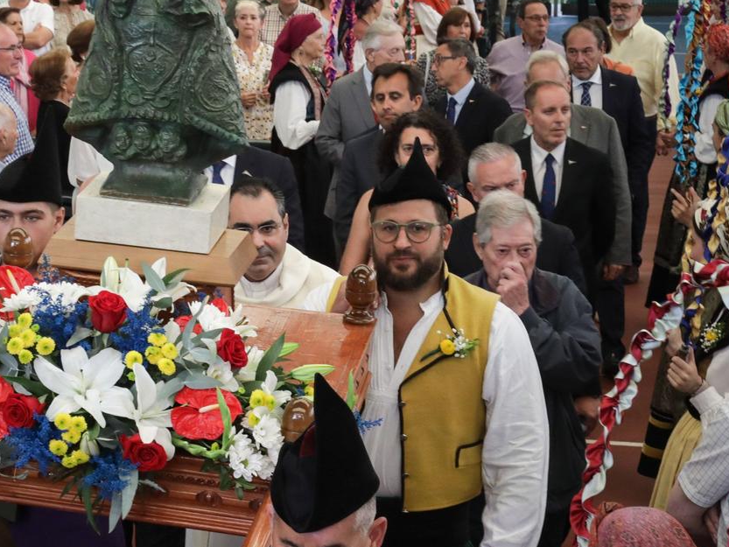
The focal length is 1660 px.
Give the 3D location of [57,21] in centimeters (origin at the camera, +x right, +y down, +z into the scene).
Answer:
(-214, -176, 1140)

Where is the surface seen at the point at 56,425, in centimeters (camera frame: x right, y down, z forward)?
(-69, 34, 370)

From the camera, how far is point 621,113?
9.24 metres

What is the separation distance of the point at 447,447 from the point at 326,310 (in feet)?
2.06

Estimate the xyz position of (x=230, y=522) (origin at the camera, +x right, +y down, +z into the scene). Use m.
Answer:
(-0.30, 0.55, 3.71)

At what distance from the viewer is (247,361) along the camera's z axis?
12.7ft

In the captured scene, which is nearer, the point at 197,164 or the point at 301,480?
the point at 301,480

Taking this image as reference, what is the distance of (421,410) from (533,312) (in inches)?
33.1

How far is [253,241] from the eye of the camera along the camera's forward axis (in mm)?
5184

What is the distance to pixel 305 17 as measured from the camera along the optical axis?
976 centimetres

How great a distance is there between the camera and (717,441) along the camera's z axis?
15.4ft

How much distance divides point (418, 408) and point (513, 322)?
38 centimetres

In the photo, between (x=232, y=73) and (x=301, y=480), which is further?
(x=232, y=73)

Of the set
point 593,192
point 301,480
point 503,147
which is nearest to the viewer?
point 301,480

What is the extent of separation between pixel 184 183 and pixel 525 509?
4.51 feet

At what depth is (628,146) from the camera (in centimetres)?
939

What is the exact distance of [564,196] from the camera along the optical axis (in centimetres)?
776

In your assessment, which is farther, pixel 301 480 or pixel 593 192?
pixel 593 192

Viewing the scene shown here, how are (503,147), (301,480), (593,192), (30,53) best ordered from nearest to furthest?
(301,480) < (503,147) < (593,192) < (30,53)

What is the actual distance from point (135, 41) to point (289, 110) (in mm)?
5136

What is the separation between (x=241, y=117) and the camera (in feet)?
14.8

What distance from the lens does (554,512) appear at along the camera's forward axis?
18.6 ft

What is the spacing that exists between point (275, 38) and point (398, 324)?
20.6 ft
